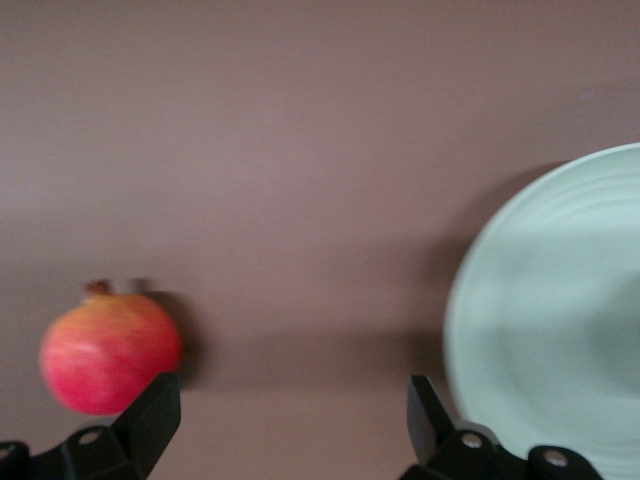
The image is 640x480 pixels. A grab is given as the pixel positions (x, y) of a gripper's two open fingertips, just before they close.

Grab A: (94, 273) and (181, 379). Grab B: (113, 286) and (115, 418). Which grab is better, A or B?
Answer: B

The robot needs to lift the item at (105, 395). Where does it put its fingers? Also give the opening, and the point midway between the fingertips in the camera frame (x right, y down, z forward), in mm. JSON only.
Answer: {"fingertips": [[69, 294], [151, 402]], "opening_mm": 86, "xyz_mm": [-135, 68, 244]}

